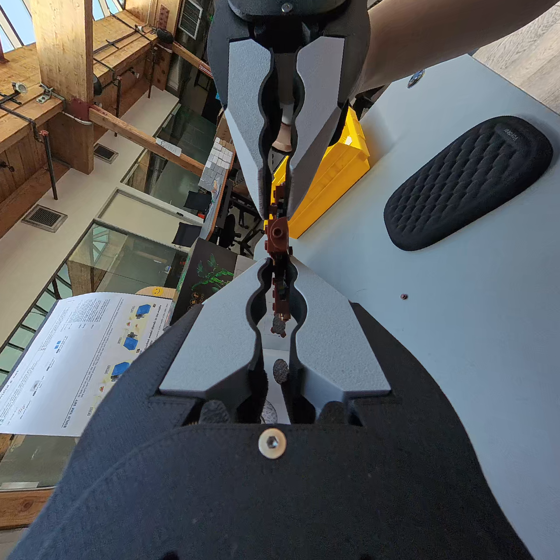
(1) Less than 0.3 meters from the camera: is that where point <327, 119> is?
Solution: yes
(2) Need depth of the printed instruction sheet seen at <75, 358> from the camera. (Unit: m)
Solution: 0.471
